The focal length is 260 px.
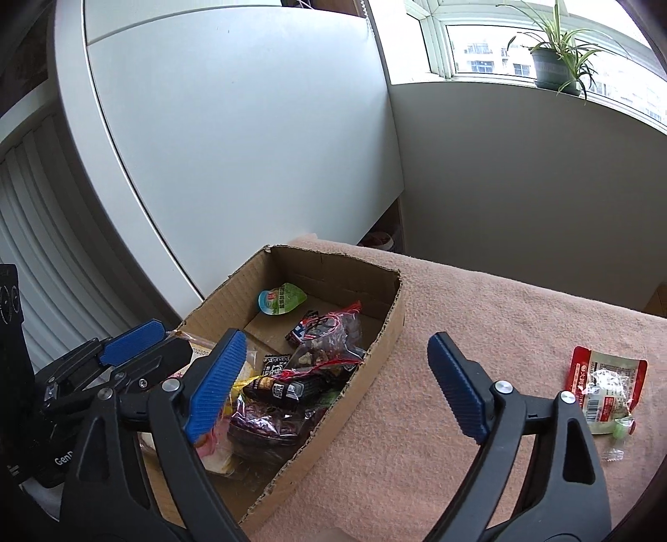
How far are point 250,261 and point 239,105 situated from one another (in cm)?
20.9

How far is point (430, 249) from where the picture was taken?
0.82m

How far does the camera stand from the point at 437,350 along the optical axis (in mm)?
96

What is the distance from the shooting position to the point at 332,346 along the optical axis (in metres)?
0.16

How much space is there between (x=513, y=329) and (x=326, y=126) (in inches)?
16.73

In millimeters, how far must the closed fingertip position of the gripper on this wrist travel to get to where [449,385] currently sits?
64

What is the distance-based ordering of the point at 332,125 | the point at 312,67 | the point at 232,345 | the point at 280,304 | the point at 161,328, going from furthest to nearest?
the point at 332,125 → the point at 312,67 → the point at 280,304 → the point at 161,328 → the point at 232,345

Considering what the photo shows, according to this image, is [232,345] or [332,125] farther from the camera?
[332,125]

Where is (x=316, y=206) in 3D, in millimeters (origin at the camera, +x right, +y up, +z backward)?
(-32, 101, -451)

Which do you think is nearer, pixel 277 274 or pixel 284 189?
pixel 277 274

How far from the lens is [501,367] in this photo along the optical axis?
0.556 ft

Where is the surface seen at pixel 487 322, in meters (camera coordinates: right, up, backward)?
(0.144, -0.055, -0.206)

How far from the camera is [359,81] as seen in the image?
46.1 cm

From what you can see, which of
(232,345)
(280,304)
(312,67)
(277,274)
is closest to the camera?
(232,345)

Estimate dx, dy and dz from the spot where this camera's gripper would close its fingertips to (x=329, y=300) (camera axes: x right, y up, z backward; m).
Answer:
(-0.006, -0.004, -0.146)

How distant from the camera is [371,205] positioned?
0.60 metres

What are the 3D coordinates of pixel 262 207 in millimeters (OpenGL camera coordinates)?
(-104, 81, -356)

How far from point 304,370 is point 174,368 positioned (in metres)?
0.08

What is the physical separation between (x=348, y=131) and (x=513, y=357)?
47.7 cm

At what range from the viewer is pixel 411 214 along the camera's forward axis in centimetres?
77.8

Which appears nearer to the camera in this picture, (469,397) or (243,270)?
(469,397)

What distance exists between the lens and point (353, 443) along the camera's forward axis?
158 millimetres

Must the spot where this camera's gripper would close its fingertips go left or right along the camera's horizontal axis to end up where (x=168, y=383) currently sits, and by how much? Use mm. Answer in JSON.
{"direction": "left", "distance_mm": 56}

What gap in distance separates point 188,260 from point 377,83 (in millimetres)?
570

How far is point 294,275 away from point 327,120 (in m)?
0.30

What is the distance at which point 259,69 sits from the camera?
279mm

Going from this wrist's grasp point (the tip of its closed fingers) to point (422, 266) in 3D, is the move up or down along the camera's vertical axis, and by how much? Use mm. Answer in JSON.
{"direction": "up", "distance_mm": 33}
